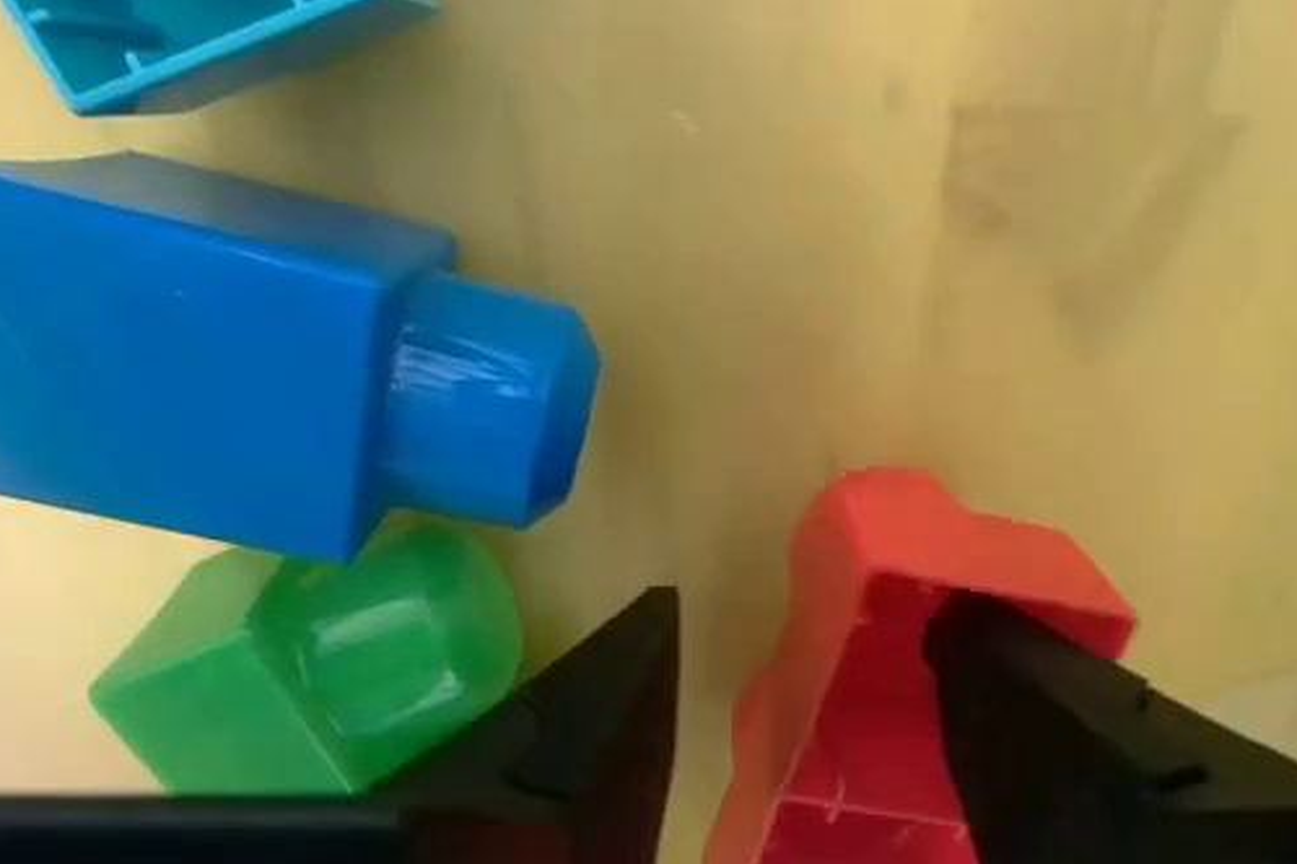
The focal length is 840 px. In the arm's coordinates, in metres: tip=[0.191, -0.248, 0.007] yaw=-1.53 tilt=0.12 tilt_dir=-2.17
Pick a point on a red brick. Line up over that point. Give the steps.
Red brick: pixel (891, 618)
Going straight down, the gripper lands at: (806, 616)
Gap right in the image ≈ 0.009 m
Gap up in the image ≈ 0.005 m
Image right, in the arm's axes = (cos(yaw), sin(yaw)) = (cos(-1.53), sin(-1.53)) = (0.041, -0.999)
Image up, in the arm's axes = (-sin(yaw), cos(yaw)) = (0.999, 0.041)
Move = gap right × image right + gap up × image up = 0.009 × (0.041, -0.999) + 0.005 × (0.999, 0.041) = (0.005, -0.009) m
Goal = tip + move = (0.191, -0.248) + (0.005, -0.009) = (0.196, -0.257) m
Length of the move = √(0.005² + (-0.009)²) = 0.010 m
Lined up before moving (within 0.02 m)? 0.010 < 0.02, so yes
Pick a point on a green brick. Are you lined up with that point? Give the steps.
Green brick: pixel (320, 670)
Going straight down, the gripper lands at: (806, 616)
Gap right in the image ≈ -0.057 m
Gap up in the image ≈ 0.002 m
Image right, in the arm's axes = (cos(yaw), sin(yaw)) = (cos(-1.53), sin(-1.53)) = (0.041, -0.999)
Image up, in the arm's axes = (-sin(yaw), cos(yaw)) = (0.999, 0.041)
Move = gap right × image right + gap up × image up = -0.057 × (0.041, -0.999) + 0.002 × (0.999, 0.041) = (0.000, 0.057) m
Goal = tip + move = (0.191, -0.248) + (0.000, 0.057) = (0.191, -0.191) m
Length of the move = √(0.000² + 0.057²) = 0.057 m
Lined up (within 0.02 m)? 0.057 ≥ 0.02, so no
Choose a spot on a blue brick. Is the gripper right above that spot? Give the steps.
Blue brick: pixel (177, 333)
Going straight down, the gripper lands at: (806, 616)
Gap right in the image ≈ -0.060 m
Gap up in the image ≈ 0.043 m
Image right, in the arm's axes = (cos(yaw), sin(yaw)) = (cos(-1.53), sin(-1.53)) = (0.041, -0.999)
Image up, in the arm's axes = (-sin(yaw), cos(yaw)) = (0.999, 0.041)
Move = gap right × image right + gap up × image up = -0.060 × (0.041, -0.999) + 0.043 × (0.999, 0.041) = (0.040, 0.062) m
Goal = tip + move = (0.191, -0.248) + (0.040, 0.062) = (0.231, -0.186) m
Length of the move = √(0.040² + 0.062²) = 0.074 m
Lined up (within 0.02 m)? 0.074 ≥ 0.02, so no
